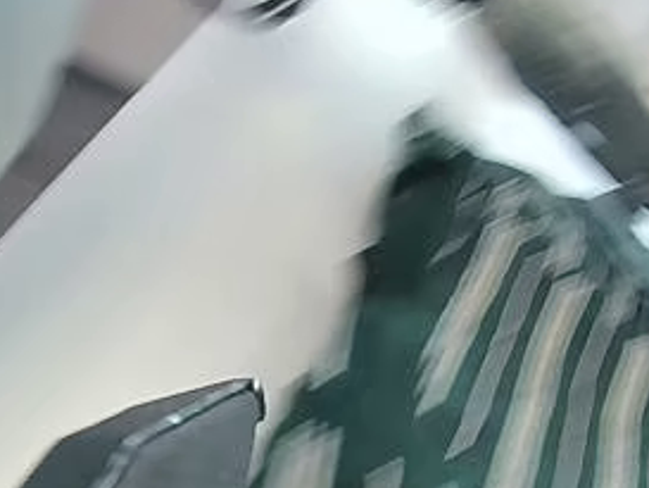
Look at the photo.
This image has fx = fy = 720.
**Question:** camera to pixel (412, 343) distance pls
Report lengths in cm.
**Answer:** About 24.2 centimeters.

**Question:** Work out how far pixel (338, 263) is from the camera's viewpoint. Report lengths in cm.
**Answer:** The camera is 27.3 centimeters from pixel (338, 263).

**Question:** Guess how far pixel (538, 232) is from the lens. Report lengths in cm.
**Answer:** It's about 32.6 centimeters away.

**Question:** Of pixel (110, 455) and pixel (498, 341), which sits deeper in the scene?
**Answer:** pixel (498, 341)

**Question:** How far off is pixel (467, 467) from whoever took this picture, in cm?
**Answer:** I'd say 20.6 centimeters.

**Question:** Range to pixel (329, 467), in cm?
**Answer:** Roughly 18.6 centimeters.

